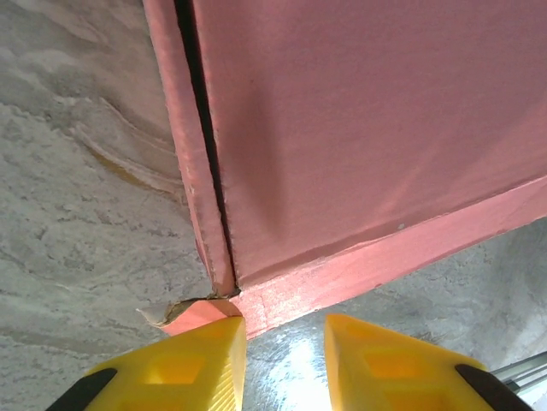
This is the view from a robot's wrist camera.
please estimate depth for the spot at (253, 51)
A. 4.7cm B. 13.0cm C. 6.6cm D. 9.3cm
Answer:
C
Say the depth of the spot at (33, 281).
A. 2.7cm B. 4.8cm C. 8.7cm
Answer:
C
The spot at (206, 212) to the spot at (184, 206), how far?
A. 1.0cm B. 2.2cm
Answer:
B
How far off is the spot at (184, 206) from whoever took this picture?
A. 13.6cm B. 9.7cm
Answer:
B
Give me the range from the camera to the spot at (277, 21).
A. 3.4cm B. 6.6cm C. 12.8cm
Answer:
B
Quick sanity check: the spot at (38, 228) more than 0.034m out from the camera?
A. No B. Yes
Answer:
B
